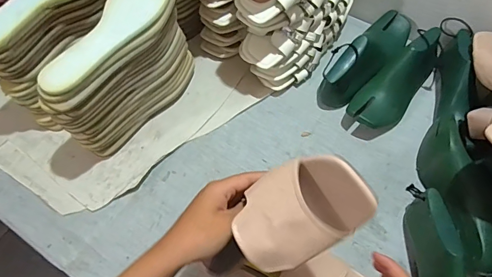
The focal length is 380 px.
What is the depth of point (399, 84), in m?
0.635
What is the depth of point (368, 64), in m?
0.669
